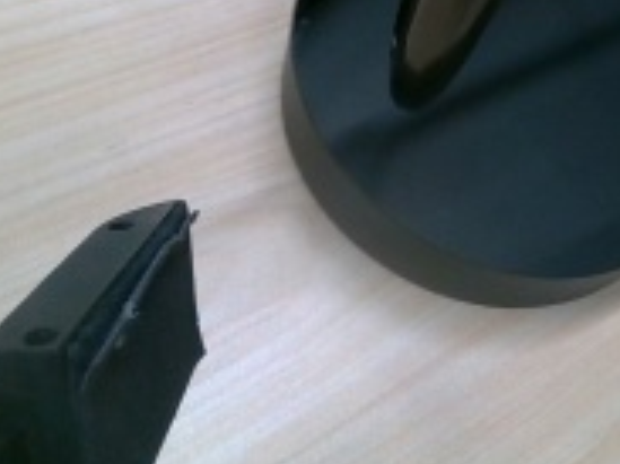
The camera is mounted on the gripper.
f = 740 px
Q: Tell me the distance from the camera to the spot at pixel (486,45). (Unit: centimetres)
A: Maybe 27.1 centimetres.
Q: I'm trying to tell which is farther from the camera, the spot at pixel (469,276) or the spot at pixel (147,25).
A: The more distant is the spot at pixel (147,25).
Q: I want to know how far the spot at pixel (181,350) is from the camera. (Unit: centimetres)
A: Roughly 9.8 centimetres.
